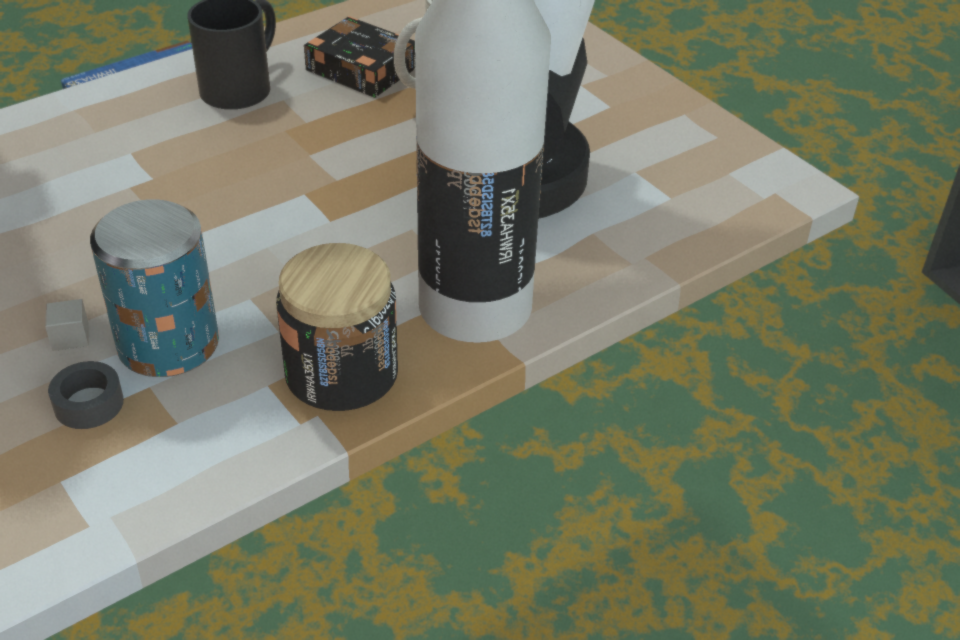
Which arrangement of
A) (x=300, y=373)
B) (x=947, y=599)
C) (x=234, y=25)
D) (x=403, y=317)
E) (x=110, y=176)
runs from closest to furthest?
1. (x=300, y=373)
2. (x=403, y=317)
3. (x=110, y=176)
4. (x=234, y=25)
5. (x=947, y=599)

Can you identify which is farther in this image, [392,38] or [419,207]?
[392,38]

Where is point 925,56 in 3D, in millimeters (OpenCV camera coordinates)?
(1079, -638, 2951)

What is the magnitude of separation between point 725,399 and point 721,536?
0.969ft

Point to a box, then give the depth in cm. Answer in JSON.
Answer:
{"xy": [357, 56], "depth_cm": 115.5}

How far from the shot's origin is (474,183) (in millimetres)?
813

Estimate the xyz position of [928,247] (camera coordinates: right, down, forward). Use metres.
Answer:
(0.886, -0.143, 2.406)

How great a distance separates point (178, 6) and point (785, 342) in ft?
5.774

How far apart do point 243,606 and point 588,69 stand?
972 millimetres

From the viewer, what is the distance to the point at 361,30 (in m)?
1.191

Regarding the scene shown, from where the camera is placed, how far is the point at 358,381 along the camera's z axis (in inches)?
32.84

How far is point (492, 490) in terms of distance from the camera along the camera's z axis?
1.927 m

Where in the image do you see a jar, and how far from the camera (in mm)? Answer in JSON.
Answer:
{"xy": [337, 326], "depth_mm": 800}

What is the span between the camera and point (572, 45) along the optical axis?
946 mm

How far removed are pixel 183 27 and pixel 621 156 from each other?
2.133 m

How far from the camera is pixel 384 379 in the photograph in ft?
2.795

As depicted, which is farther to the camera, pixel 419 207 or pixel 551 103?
pixel 551 103

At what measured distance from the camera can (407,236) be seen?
1003 mm

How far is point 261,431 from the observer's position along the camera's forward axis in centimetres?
84.2
